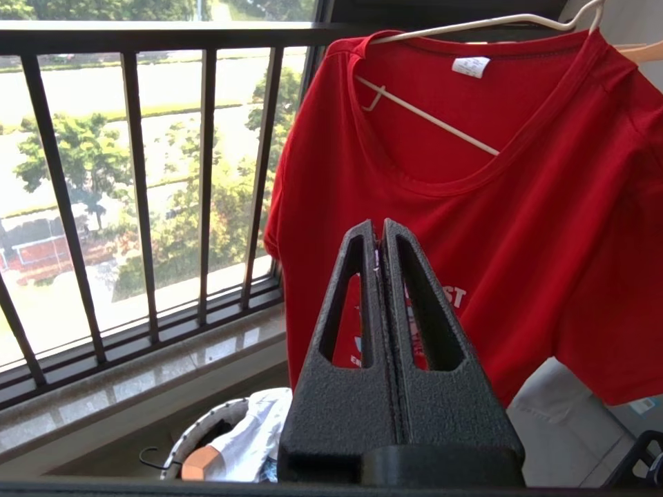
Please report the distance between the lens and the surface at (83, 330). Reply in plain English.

Looking through the camera, the surface at (83, 330) is about 1.17 m away.

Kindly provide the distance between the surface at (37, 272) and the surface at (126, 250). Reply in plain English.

Between the surface at (37, 272) and the surface at (126, 250), the distance is 0.19 m.

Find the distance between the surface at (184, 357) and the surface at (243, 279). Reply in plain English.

In the real scene, the surface at (184, 357) and the surface at (243, 279) are separated by 0.29 m, point to point.

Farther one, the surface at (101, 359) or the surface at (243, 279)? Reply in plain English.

Of the surface at (101, 359) and the surface at (243, 279), the more distant from the viewpoint is the surface at (243, 279).

